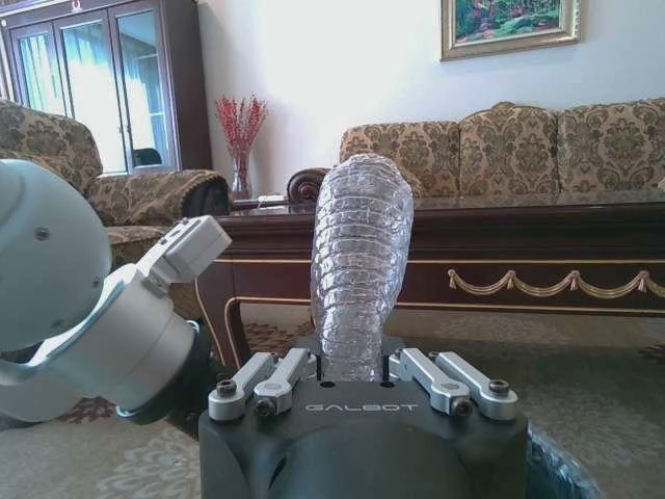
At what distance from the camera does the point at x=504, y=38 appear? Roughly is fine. Roughly 8ft.
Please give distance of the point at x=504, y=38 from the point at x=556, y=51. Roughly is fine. approx 1ft
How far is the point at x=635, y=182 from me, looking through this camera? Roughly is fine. Somewhere near 7ft.
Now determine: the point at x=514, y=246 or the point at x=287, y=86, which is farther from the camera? Looks like the point at x=287, y=86.
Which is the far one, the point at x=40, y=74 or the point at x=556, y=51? The point at x=40, y=74, by depth.
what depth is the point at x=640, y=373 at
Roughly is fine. The depth is 4ft.
